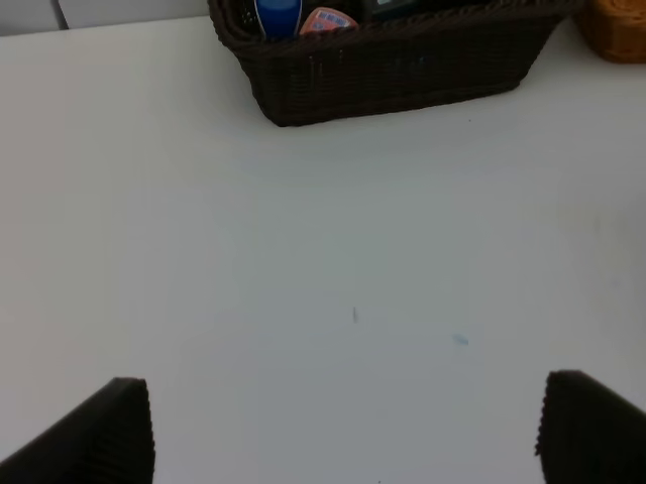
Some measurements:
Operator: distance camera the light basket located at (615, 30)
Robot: In camera coordinates, the light basket located at (615, 30) has a depth of 20.3 in.
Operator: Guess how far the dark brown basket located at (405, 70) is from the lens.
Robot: The distance from the camera to the dark brown basket located at (405, 70) is 18.3 in.
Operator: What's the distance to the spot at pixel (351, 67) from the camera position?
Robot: From the lens, the spot at pixel (351, 67) is about 17.7 in away.
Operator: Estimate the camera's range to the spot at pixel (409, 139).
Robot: Measured from the camera, the spot at pixel (409, 139) is 19.4 in away.
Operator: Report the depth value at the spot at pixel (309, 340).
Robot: The range from the camera to the spot at pixel (309, 340) is 15.4 in.
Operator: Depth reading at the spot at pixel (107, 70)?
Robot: Along the camera's viewing axis, the spot at pixel (107, 70) is 21.2 in out.
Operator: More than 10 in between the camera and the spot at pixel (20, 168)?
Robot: yes
